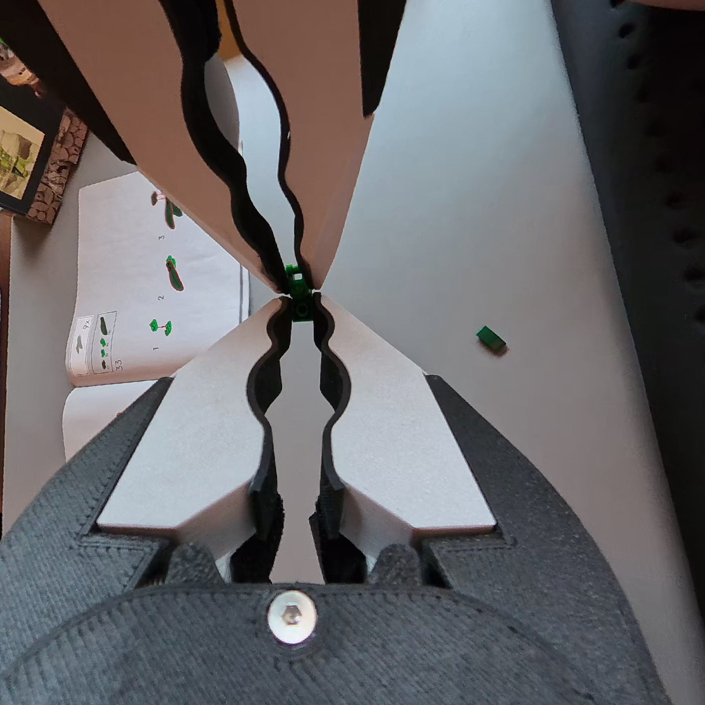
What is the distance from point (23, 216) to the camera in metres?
0.33

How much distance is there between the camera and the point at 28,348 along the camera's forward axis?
348 mm

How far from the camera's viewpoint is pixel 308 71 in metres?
0.09

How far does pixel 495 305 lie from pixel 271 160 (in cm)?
20.6

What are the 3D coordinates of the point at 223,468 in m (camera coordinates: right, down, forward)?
(-0.024, 0.021, 0.072)

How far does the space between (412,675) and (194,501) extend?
40 millimetres

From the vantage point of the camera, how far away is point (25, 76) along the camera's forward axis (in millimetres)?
299

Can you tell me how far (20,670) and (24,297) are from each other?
43.2 centimetres

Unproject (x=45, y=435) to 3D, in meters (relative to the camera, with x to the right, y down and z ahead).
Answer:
(-0.278, 0.074, 0.334)

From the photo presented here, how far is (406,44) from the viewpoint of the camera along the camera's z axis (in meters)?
0.30

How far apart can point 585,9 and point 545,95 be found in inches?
1.93

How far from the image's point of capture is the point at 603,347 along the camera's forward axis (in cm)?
25.6

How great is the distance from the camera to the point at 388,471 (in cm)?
7.5

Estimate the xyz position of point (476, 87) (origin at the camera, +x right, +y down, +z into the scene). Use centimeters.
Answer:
(8.3, -18.6, 28.7)

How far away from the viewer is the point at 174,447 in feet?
0.25

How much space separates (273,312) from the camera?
0.12 m
